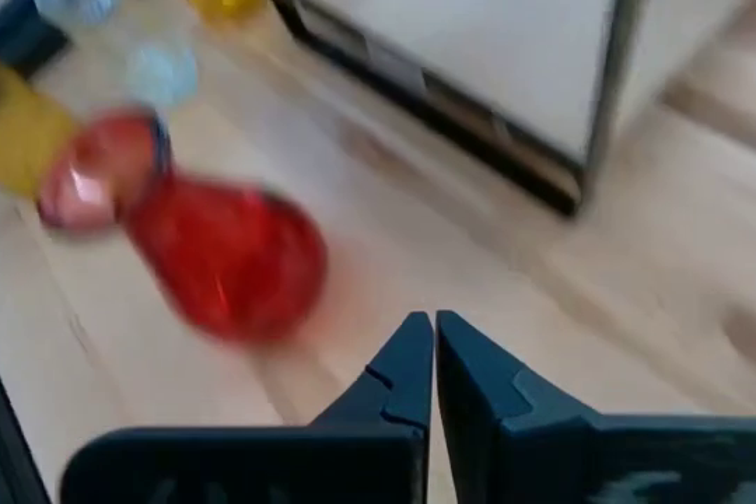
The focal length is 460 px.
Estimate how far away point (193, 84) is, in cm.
28.6
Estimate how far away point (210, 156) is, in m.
0.260
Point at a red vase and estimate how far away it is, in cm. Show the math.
Pixel: (228, 242)
Edges: (66, 149), (309, 307)
Size in the image = √((309 − 66)² + (307 − 149)²) = 290 px
Physical size ≈ 10.0 cm
Depth = focal length × physical size / size in the image = 460 × 10.0 / 290 = 15.9 cm
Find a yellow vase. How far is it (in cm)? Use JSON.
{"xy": [4, 135], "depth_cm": 24.7}
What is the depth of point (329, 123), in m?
0.245
